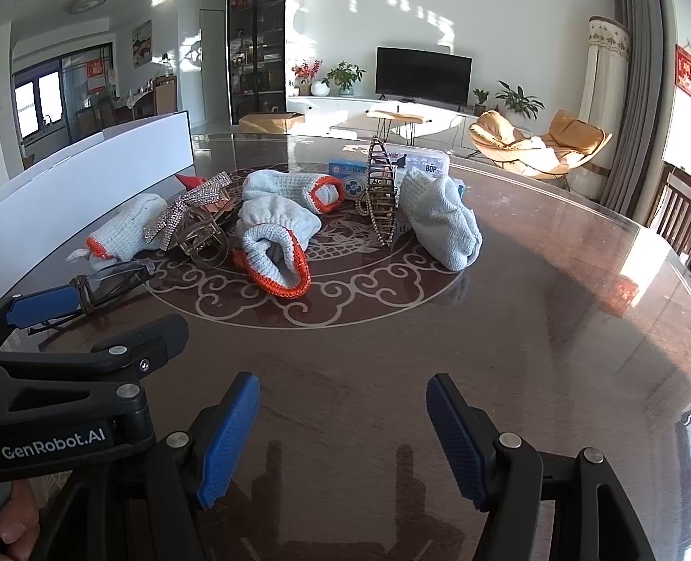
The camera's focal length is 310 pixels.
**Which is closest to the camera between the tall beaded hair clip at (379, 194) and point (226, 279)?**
Point (226, 279)

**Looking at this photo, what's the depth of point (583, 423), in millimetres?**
132 mm

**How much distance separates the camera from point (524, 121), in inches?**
83.2 in

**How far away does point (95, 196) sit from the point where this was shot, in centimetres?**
30.4 cm

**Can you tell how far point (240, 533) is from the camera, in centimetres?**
9.4 cm

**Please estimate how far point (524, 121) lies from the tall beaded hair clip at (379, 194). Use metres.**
2.728 m

